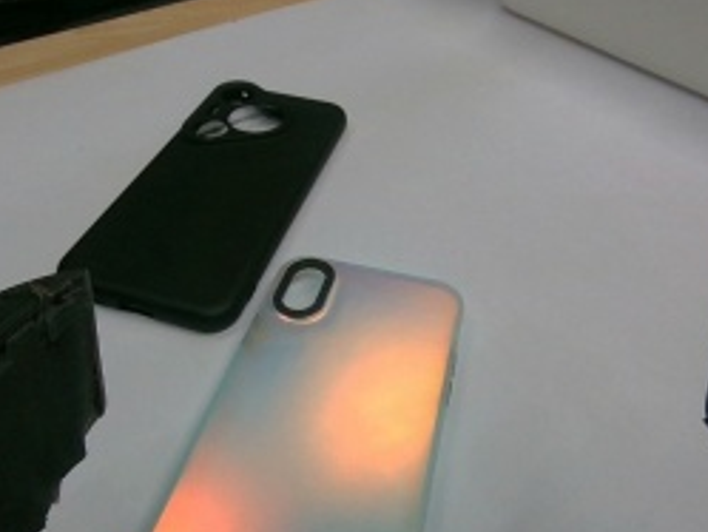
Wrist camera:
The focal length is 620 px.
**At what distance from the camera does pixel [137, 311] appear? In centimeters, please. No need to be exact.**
24 cm.

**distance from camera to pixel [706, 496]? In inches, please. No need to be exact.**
8 in.

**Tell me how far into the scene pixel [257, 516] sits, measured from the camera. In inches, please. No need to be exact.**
7 in.

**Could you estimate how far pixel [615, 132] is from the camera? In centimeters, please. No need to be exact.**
35 cm.

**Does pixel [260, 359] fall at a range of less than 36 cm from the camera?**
Yes.

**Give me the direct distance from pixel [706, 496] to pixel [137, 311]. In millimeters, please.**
208 mm.

